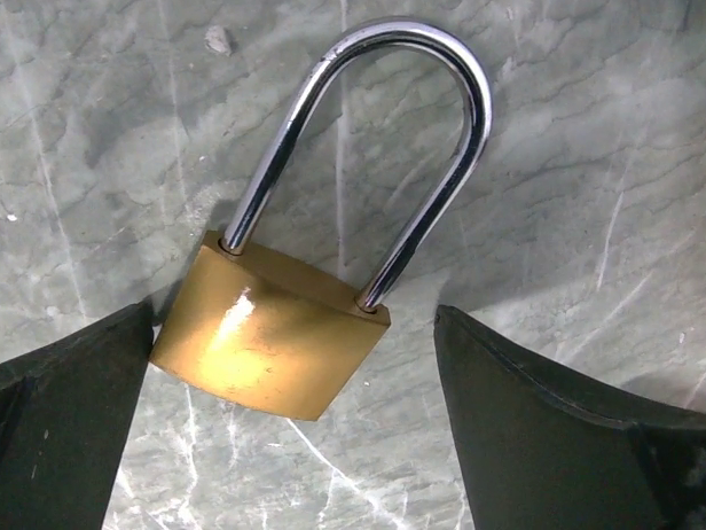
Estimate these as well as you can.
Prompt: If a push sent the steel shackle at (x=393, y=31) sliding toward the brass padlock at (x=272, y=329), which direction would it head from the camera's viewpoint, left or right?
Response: Left

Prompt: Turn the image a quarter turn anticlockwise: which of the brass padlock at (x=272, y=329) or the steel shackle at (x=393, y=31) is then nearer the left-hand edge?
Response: The steel shackle

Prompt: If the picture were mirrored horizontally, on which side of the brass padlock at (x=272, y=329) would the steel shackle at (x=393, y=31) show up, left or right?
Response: Left

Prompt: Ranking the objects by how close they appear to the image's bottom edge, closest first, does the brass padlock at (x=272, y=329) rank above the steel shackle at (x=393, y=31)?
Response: Yes

